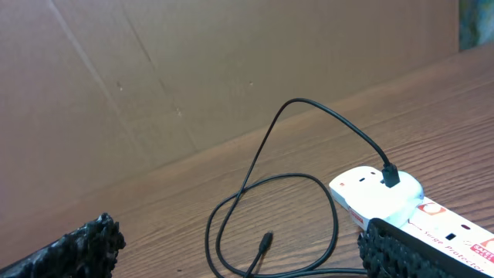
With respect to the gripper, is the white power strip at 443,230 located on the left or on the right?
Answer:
Right
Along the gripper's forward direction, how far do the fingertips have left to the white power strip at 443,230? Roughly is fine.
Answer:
~10 cm
